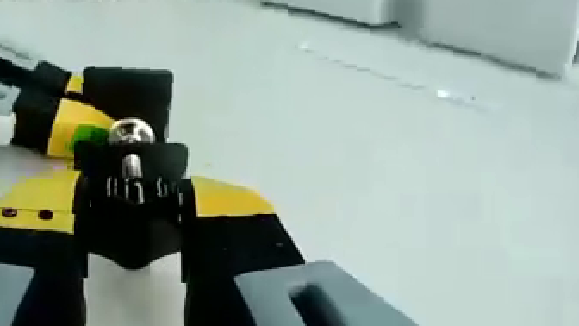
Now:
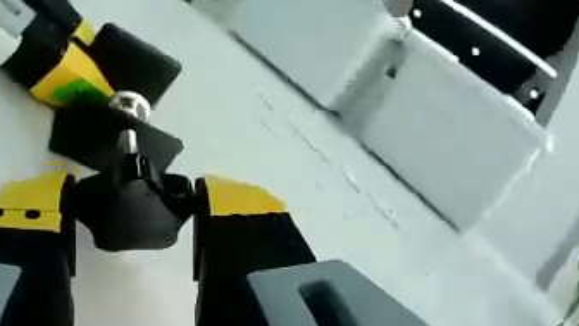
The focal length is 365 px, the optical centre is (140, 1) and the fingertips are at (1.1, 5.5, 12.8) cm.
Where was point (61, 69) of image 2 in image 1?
[59, 125]
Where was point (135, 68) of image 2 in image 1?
[128, 94]
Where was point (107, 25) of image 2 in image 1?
[88, 69]
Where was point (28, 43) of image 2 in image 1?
[23, 116]
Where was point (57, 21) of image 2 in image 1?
[45, 86]
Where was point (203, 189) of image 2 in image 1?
[190, 193]
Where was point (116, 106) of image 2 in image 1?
[115, 137]
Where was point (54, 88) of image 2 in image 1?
[64, 142]
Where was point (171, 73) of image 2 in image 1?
[164, 83]
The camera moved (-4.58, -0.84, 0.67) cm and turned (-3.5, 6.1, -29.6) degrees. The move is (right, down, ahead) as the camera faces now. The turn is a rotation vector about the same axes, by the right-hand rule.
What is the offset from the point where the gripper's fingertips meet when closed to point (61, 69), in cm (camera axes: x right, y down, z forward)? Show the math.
In image 1: (59, 125)
Lens distortion: too large to triangulate
Depth: about 16.1 cm
Right of the camera: about -3.6 cm
Down from the camera: about 3.1 cm
Offset = (right, down, depth) - fingertips = (-3.6, 3.1, 16.1) - (1.1, 5.5, 12.8) = (-4.7, -2.4, 3.3) cm
Would the fingertips close on that exact spot? no
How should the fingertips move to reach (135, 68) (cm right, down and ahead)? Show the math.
In image 1: (128, 94)
Lens distortion: small
Corrected for the turn = (128, 94) rotated by (3.5, -6.1, 29.6) degrees = (52, 45)
Parallax in x = 52 - 135 = -83 px
Pixels from centre = 52 - 140 = -88 px
Depth = (focal length * move right - pixels from centre * move ahead) / parallax = (365 * (-4.58) - (-88) * 0.67) / (-83) = (-1671.7 - (-58.96)) / (-83) = -1612.74 / (-83) = 19.4 cm
Right of the camera = (x - centre x) * depth / focal length = (135 - 140) * 19.4 / 365 = -0.3 cm
Down from the camera = (y - centre y) * depth / focal length = (68 - 1) * 19.4 / 365 = 3.6 cm
Offset = (right, down, depth) - fingertips = (-0.3, 3.6, 19.4) - (1.1, 5.5, 12.8) = (-1.4, -1.9, 6.6) cm
Would the fingertips close on that exact spot? no
